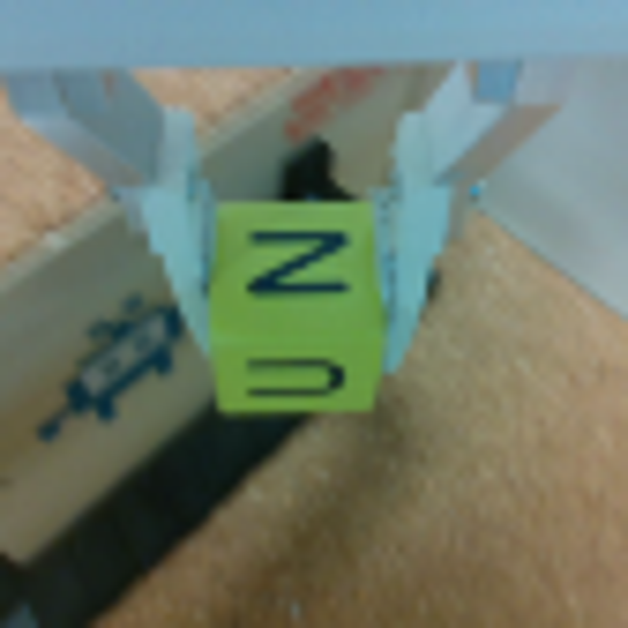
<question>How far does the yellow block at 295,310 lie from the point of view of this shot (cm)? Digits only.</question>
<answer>16.3</answer>
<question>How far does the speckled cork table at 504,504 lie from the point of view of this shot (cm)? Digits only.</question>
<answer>42.6</answer>
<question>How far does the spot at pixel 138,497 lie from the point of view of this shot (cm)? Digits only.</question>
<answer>25.9</answer>
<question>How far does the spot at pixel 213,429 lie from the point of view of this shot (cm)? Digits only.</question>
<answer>27.1</answer>
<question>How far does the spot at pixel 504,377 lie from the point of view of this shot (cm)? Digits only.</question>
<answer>46.1</answer>
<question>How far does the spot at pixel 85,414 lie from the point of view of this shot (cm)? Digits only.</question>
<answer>33.1</answer>
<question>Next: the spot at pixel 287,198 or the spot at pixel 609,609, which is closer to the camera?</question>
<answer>spot at pixel 287,198</answer>
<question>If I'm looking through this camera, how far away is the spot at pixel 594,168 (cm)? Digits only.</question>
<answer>44.3</answer>
